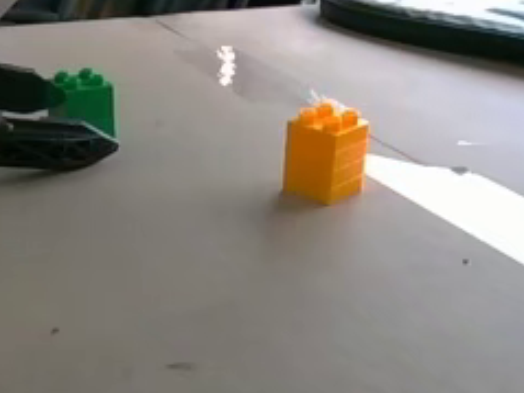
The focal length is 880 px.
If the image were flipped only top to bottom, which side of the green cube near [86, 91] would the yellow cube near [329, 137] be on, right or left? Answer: right
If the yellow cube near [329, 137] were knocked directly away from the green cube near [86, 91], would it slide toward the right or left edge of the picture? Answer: right
